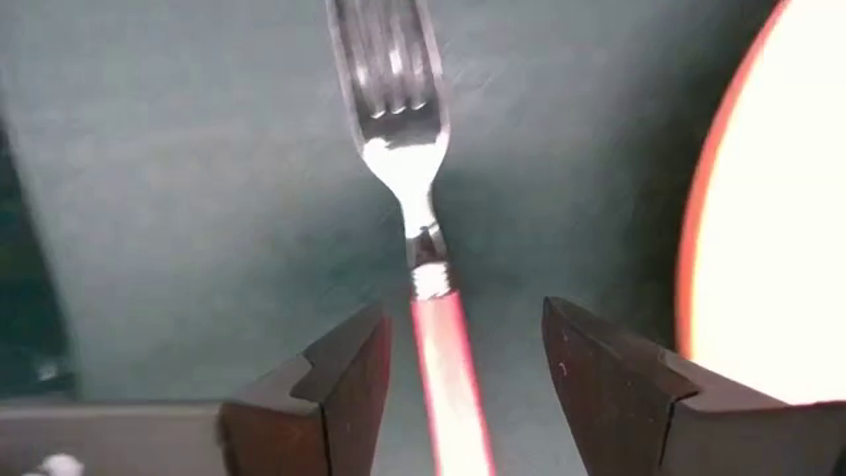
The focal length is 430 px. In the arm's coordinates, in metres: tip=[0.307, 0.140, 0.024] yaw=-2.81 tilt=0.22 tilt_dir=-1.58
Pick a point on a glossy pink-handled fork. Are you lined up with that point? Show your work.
Glossy pink-handled fork: at (413, 213)
Going straight down, the gripper lands at: (456, 296)
Gap right in the picture ≈ -0.012 m
Gap up in the picture ≈ 0.024 m
Picture right, in the arm's axes = (cos(yaw), sin(yaw)) = (cos(-2.81), sin(-2.81)) = (-0.946, -0.326)
Picture up, in the arm's axes = (-sin(yaw), cos(yaw)) = (0.326, -0.946)
Move = gap right × picture right + gap up × picture up = -0.012 × (-0.946, -0.326) + 0.024 × (0.326, -0.946) = (0.019, -0.019) m
New position = tip + move = (0.307, 0.140) + (0.019, -0.019) = (0.326, 0.121) m
Length of the move = √(0.019² + (-0.019)²) = 0.027 m
Lined up (within 0.02 m)? 0.027 ≥ 0.02, so no
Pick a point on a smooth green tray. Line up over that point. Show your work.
Smooth green tray: at (187, 198)
Going straight down, the gripper lands at: (456, 296)
Gap right in the picture ≈ -0.081 m
Gap up in the picture ≈ 0.029 m
Picture right, in the arm's axes = (cos(yaw), sin(yaw)) = (cos(-2.81), sin(-2.81)) = (-0.946, -0.326)
Picture up, in the arm's axes = (-sin(yaw), cos(yaw)) = (0.326, -0.946)
Move = gap right × picture right + gap up × picture up = -0.081 × (-0.946, -0.326) + 0.029 × (0.326, -0.946) = (0.086, -0.001) m
New position = tip + move = (0.307, 0.140) + (0.086, -0.001) = (0.393, 0.139) m
Length of the move = √(0.086² + (-0.001)²) = 0.086 m
Lined up to begin with (within 0.02 m)? 0.086 ≥ 0.02, so no
